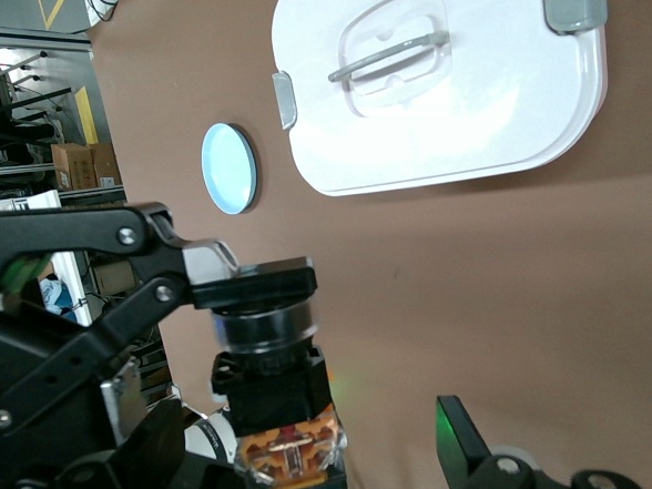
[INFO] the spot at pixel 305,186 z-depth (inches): 29.1
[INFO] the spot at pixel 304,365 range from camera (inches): 5.1
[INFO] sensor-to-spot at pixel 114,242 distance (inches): 4.8
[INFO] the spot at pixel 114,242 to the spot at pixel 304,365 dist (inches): 2.6
